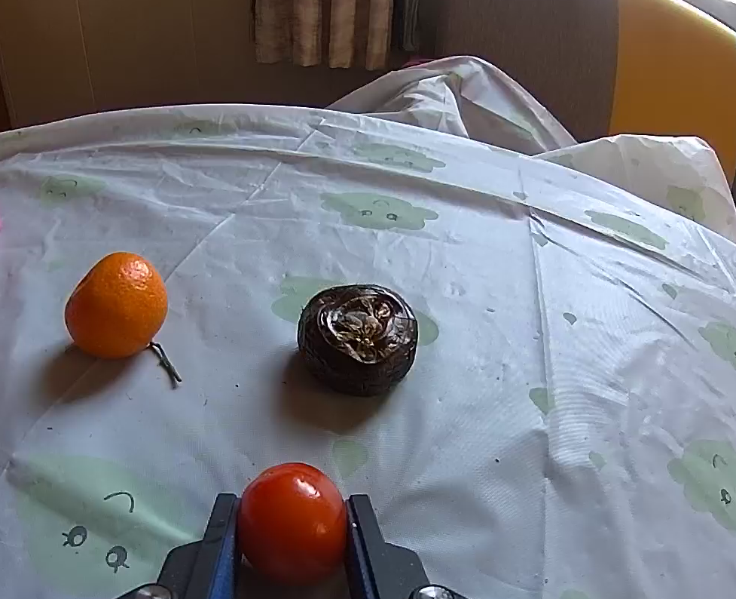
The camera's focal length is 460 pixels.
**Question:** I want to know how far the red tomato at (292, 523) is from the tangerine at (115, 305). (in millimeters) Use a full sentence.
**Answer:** The segment joining the red tomato at (292, 523) and the tangerine at (115, 305) has a length of 97 millimeters.

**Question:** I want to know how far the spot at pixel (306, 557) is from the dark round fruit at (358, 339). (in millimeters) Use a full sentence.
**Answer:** The segment joining the spot at pixel (306, 557) and the dark round fruit at (358, 339) has a length of 72 millimeters.

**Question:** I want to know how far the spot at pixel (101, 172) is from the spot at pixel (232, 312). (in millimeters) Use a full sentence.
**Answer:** The segment joining the spot at pixel (101, 172) and the spot at pixel (232, 312) has a length of 207 millimeters.

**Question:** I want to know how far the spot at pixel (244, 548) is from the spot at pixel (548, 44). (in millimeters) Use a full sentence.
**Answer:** The segment joining the spot at pixel (244, 548) and the spot at pixel (548, 44) has a length of 1020 millimeters.

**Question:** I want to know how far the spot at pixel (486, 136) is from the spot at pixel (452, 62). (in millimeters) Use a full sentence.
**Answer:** The segment joining the spot at pixel (486, 136) and the spot at pixel (452, 62) has a length of 135 millimeters.

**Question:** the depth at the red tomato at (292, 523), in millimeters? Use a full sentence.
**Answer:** The red tomato at (292, 523) lies at roughly 94 millimeters from the camera.

